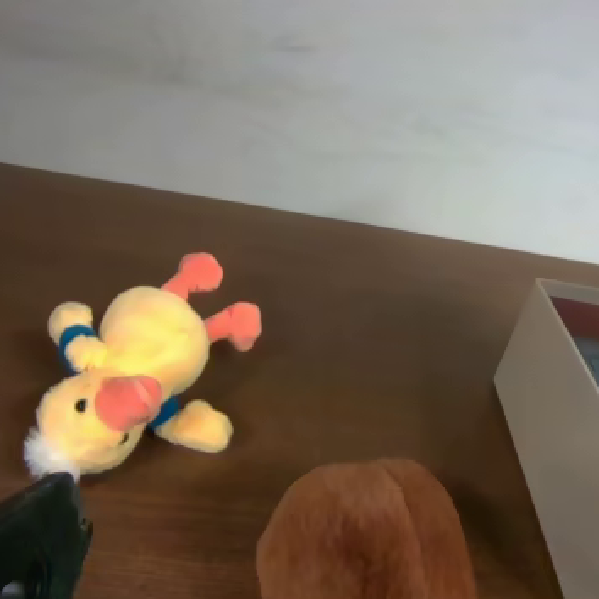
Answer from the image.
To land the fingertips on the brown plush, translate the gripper 0cm to the right, 9cm down and 6cm forward.
